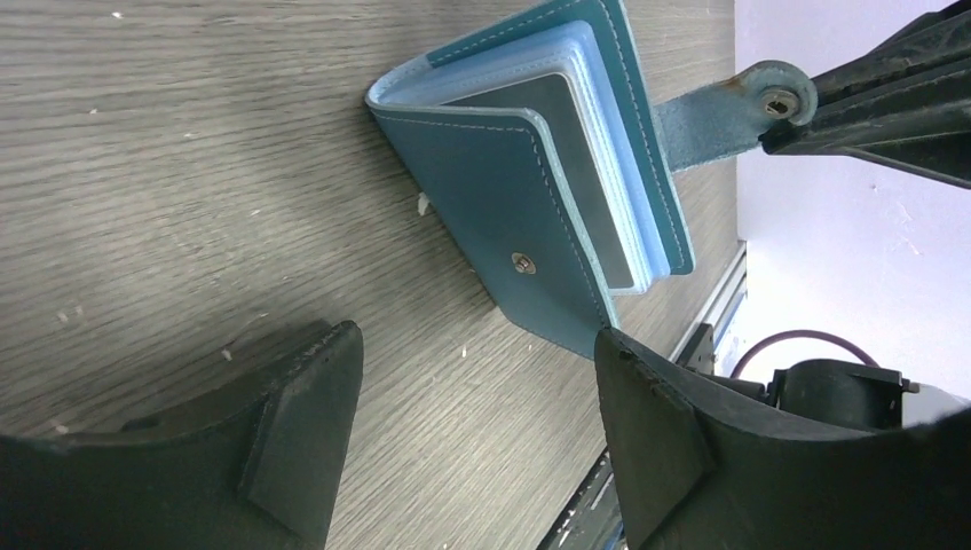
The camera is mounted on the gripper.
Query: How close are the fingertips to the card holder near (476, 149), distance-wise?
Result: 2.2 in
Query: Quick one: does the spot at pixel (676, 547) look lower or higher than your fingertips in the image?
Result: lower
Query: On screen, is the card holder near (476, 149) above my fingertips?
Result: yes
